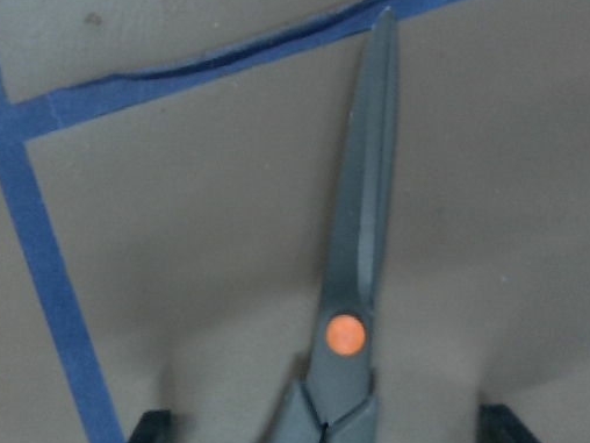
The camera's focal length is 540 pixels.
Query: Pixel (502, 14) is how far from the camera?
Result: Around 14 cm.
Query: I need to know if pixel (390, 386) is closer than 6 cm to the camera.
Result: No.
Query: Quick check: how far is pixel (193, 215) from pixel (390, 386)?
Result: Around 7 cm.
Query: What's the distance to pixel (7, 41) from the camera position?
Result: Around 14 cm.
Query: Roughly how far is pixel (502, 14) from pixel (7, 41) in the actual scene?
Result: Around 13 cm.
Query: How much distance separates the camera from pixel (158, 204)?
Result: Around 14 cm.
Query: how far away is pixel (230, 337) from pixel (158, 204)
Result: Around 4 cm.
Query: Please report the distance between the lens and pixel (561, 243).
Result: Around 14 cm.
